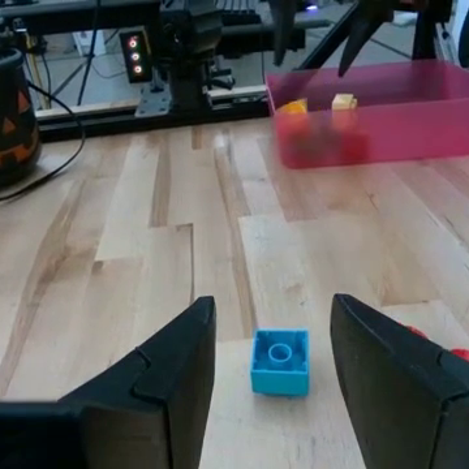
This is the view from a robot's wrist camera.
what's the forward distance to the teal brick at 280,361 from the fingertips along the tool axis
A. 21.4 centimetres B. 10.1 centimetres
B.
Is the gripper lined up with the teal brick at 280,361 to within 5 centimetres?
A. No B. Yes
A.
